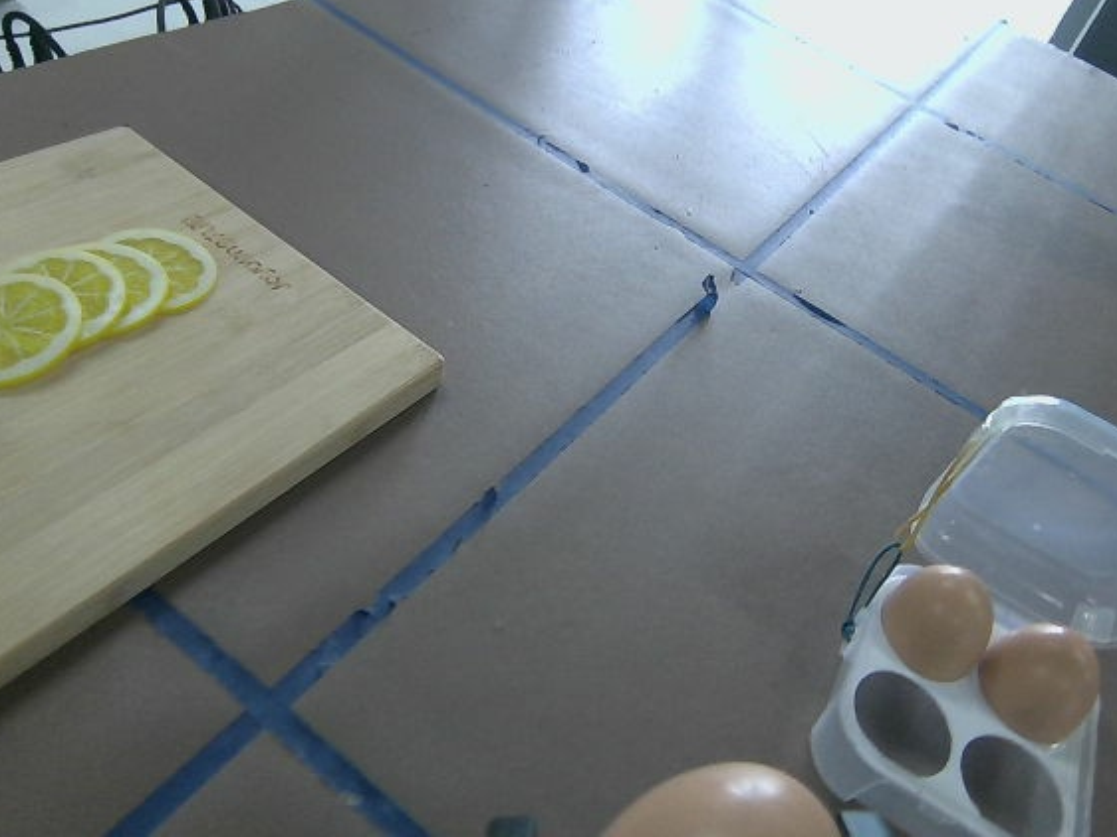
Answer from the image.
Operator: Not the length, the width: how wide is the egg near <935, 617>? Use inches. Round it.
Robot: 2 inches
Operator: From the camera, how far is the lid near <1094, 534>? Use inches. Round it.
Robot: 15 inches
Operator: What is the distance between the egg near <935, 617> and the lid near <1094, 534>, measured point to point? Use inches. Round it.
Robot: 3 inches
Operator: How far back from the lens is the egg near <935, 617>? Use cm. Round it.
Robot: 37 centimeters
